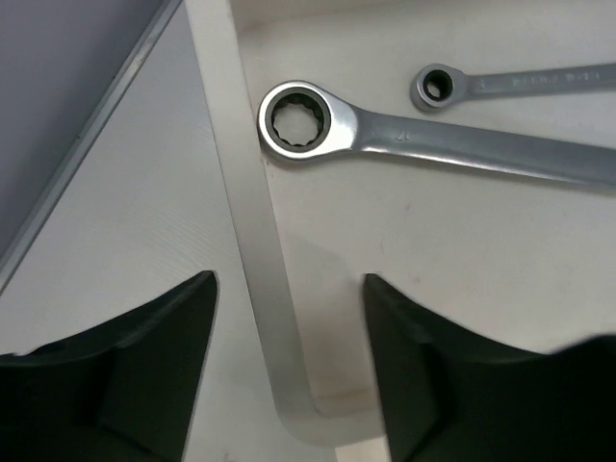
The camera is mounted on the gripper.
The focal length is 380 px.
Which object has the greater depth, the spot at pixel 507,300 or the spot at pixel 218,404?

My answer is the spot at pixel 218,404.

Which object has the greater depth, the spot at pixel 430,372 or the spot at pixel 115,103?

My answer is the spot at pixel 115,103.

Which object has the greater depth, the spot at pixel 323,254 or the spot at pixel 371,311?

My answer is the spot at pixel 323,254.

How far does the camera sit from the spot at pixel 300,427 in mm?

About 150 mm.

